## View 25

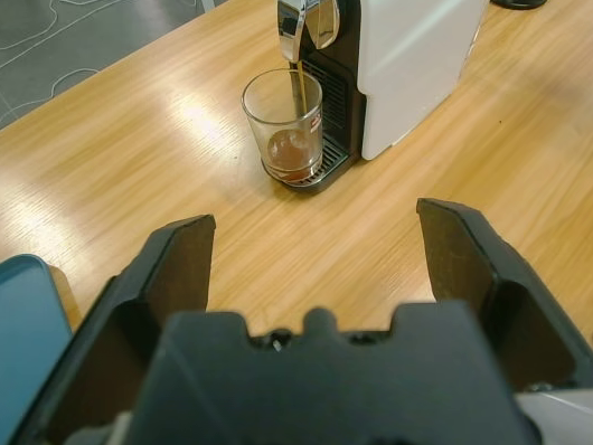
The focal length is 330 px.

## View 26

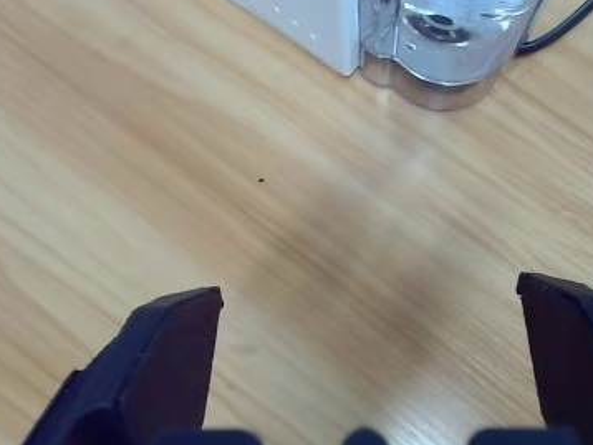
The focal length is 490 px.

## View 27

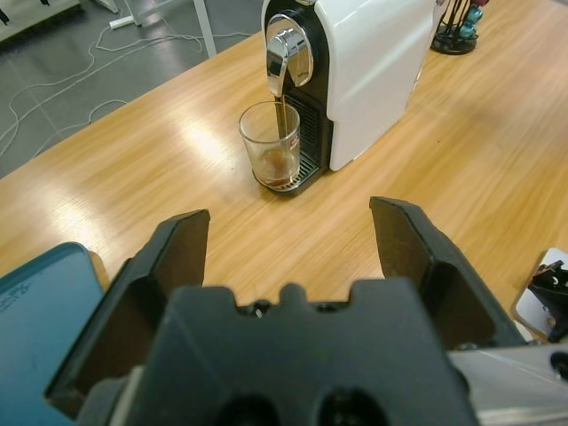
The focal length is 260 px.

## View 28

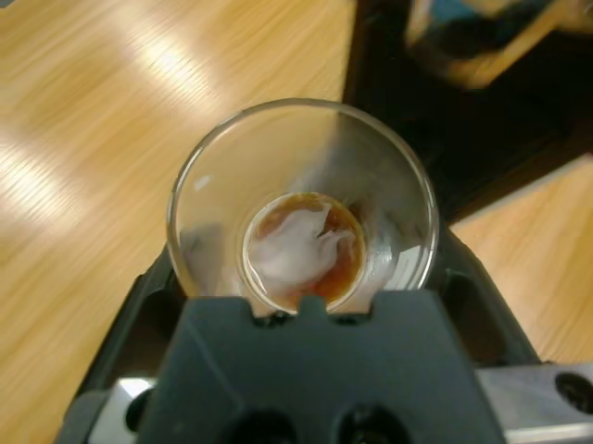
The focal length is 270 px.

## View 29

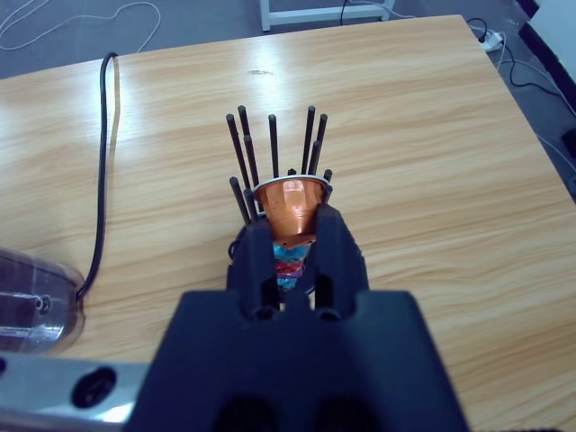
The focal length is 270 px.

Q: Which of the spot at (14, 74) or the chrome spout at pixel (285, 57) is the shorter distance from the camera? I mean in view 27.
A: The chrome spout at pixel (285, 57)
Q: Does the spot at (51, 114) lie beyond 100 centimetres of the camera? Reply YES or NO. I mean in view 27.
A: YES
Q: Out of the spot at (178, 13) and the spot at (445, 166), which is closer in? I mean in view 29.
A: The spot at (445, 166)
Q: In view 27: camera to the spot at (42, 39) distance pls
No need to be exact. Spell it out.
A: Two hundred thirty-two centimetres
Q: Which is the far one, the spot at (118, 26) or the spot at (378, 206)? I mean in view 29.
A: The spot at (118, 26)
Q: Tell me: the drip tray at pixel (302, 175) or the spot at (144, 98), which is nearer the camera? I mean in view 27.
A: The drip tray at pixel (302, 175)
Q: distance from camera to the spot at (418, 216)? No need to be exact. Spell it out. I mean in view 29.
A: Thirty-three centimetres
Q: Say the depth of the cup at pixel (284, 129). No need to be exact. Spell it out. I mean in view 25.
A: Thirty centimetres
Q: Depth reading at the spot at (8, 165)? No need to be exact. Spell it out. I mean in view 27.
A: One hundred fifty-two centimetres
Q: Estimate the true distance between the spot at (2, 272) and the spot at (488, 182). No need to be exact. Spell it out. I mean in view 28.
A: Twenty-eight centimetres
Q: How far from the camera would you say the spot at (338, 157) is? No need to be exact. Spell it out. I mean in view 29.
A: Thirty-six centimetres
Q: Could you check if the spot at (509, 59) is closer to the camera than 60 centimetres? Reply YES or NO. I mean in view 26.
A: YES
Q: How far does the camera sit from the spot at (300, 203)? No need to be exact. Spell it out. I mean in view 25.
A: Thirty-seven centimetres
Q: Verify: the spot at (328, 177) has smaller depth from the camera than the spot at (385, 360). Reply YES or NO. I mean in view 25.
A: NO
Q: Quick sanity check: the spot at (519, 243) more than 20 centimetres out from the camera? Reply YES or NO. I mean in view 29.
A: YES
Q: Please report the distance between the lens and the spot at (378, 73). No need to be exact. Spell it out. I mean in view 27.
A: Thirty centimetres
